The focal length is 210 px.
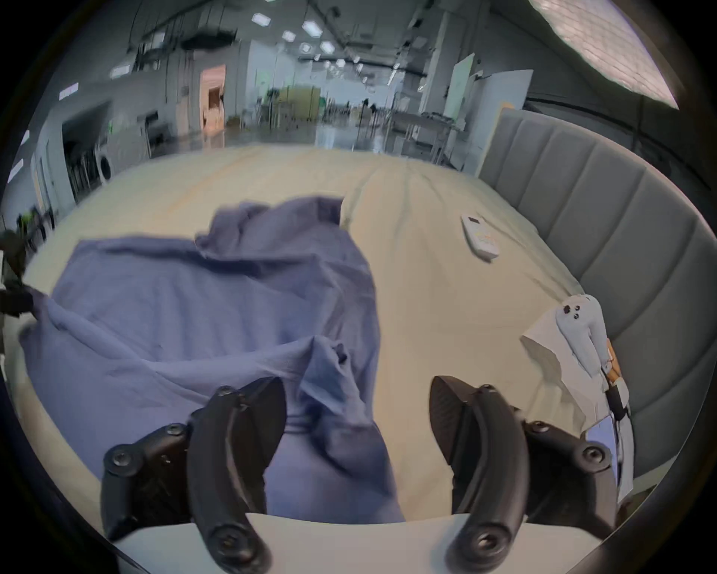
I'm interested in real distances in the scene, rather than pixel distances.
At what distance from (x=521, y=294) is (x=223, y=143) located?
507.0 cm

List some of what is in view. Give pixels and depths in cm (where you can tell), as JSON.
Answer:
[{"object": "pale soft toy", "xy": [577, 329]}, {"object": "grey padded headboard", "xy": [602, 232]}, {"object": "white remote", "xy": [480, 236], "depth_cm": 33.8}]

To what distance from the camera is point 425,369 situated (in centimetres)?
17.1

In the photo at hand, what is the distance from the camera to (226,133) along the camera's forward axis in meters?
3.869

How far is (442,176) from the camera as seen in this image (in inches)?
23.97

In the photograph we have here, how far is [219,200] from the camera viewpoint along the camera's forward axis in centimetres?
32.0

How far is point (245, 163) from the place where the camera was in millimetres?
479

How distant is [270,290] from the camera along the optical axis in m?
0.195

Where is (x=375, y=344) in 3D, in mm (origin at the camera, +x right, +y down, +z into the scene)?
(14, 48, 173)

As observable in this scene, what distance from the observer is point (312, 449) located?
0.388 ft

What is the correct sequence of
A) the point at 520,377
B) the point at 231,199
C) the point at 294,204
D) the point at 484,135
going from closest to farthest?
the point at 520,377
the point at 294,204
the point at 231,199
the point at 484,135

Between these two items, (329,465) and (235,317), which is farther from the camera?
(235,317)

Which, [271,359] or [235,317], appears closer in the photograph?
[271,359]

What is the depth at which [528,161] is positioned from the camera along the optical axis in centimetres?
43.2

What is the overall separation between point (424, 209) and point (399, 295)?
24.2 centimetres

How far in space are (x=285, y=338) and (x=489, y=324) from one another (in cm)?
21.7

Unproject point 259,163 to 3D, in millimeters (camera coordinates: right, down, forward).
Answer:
(-278, -346, 486)

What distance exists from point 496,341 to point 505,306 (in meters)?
0.066
